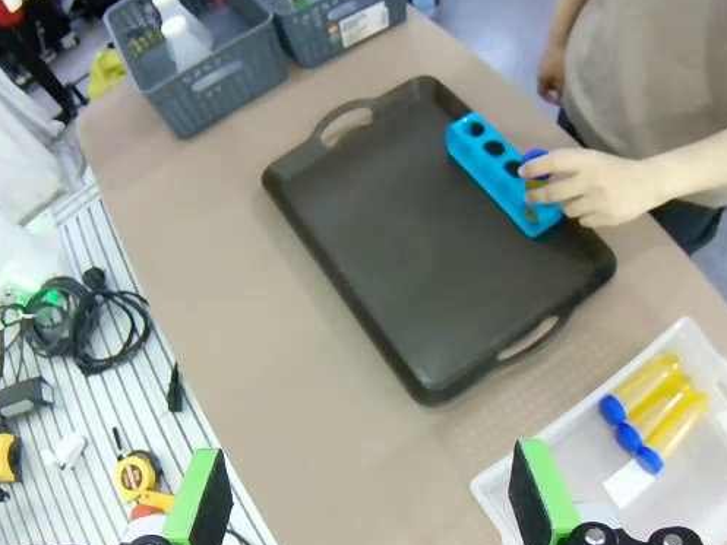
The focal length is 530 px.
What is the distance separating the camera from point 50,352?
0.799 meters

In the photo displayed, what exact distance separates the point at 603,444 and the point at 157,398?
63.3cm

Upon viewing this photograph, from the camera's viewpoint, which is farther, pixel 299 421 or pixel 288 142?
pixel 288 142

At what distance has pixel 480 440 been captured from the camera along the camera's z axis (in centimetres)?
53.9

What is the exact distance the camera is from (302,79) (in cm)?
80.1

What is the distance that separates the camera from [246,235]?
0.695 meters

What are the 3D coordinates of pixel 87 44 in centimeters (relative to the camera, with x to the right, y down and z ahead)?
(-147.8, -125.0, 241.6)

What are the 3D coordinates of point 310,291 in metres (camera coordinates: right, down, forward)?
(-0.064, 0.023, 0.646)

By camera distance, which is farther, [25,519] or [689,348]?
[25,519]

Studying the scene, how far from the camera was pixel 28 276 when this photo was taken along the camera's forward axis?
2.714 ft

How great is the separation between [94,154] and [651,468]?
0.929m

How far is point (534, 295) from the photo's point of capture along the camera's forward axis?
1.951 ft

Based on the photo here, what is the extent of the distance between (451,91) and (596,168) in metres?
0.315

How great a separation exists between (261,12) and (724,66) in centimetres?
64.6

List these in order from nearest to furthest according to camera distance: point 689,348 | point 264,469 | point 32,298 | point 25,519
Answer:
1. point 689,348
2. point 264,469
3. point 25,519
4. point 32,298

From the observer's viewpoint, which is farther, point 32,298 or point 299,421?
point 32,298

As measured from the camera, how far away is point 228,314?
650mm

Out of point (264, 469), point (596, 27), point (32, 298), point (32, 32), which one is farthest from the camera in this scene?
point (32, 32)

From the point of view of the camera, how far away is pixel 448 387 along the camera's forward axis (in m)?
0.560

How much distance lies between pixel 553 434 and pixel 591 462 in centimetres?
6.8

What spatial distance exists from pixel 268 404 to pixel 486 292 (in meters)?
0.284

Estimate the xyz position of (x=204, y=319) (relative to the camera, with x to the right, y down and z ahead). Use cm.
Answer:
(-20.3, 5.8, 65.4)

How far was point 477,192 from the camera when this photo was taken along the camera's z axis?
0.662 m
